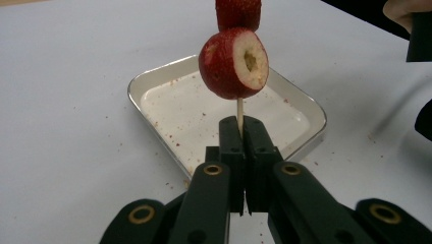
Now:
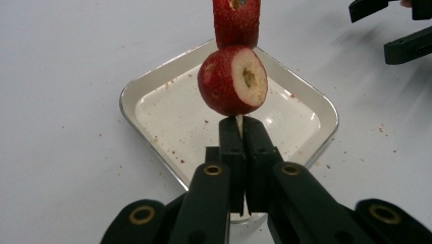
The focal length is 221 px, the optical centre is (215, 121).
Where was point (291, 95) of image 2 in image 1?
[285, 100]
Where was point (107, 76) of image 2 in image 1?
[119, 72]
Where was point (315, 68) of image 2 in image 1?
[308, 81]
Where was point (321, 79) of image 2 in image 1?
[313, 91]
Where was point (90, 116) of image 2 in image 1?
[99, 101]
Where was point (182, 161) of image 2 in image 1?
[178, 144]
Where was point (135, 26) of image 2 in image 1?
[149, 36]
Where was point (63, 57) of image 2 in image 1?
[83, 54]
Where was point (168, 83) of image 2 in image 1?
[173, 81]
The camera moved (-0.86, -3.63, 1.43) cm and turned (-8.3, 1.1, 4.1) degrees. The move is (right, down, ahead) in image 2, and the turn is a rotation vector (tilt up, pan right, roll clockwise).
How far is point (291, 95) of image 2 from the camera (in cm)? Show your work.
Same point in image 1: (285, 100)
Lens distortion: small
With the camera's turn undone = (285, 100) rotated by (8.3, -1.1, -4.1) degrees = (279, 62)
Shift in y = 62 - 95 = -33 px
Pixels from centre = 62 - 121 = -59 px
Depth = (focal length * move down - pixels from centre * move ahead) / shift = (221 * (-3.63) - (-59) * 1.43) / (-33) = (-802.23 - (-84.37)) / (-33) = -717.86 / (-33) = 21.8 cm
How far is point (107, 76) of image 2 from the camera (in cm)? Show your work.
Same point in image 1: (119, 72)
Lens distortion: small
With the camera's turn undone = (119, 72) rotated by (8.3, -1.1, -4.1) degrees = (105, 44)
Shift in y = 44 - 76 = -32 px
Pixels from centre = 44 - 121 = -77 px
Depth = (focal length * move down - pixels from centre * move ahead) / shift = (221 * (-3.63) - (-77) * 1.43) / (-32) = (-802.23 - (-110.11)) / (-32) = -692.12 / (-32) = 21.6 cm
